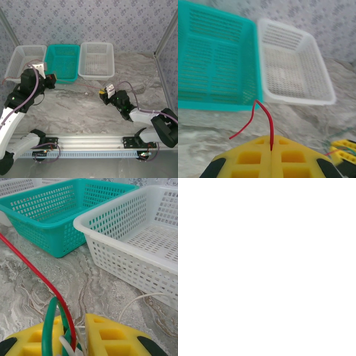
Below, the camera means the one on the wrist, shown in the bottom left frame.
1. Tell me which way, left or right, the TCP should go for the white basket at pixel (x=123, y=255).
Right
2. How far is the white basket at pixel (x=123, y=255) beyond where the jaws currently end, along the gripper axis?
137 mm
